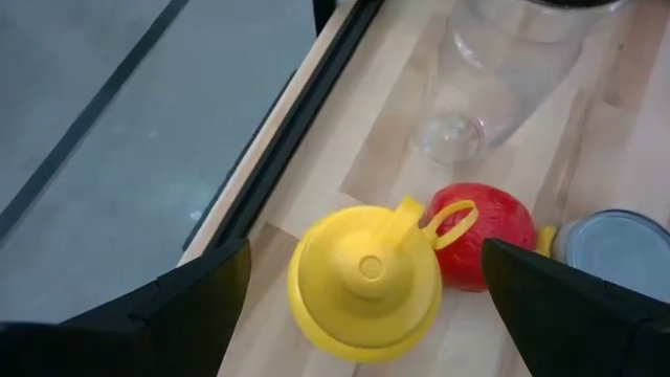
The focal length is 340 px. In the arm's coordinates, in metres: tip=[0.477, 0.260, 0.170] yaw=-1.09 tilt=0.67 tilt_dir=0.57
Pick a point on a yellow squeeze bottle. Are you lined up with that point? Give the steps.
Yellow squeeze bottle: at (364, 282)
Spot straight below the gripper: (369, 251)
Offset right in the picture ≈ -0.002 m
Offset up in the picture ≈ -0.010 m
Picture right, in the arm's axes = (cos(yaw), sin(yaw)) = (cos(-1.09), sin(-1.09)) = (0.462, -0.887)
Picture up, in the arm's axes = (-sin(yaw), cos(yaw)) = (0.887, 0.462)
Move = offset right × picture right + offset up × picture up = -0.002 × (0.462, -0.887) + (-0.010) × (0.887, 0.462) = (-0.010, -0.003) m
Target = tip + move = (0.477, 0.260) + (-0.010, -0.003) = (0.467, 0.257) m
Distance to move = √((-0.010)² + (-0.003)²) = 0.010 m
Lined up (within 0.02 m)? 0.010 < 0.02, so yes
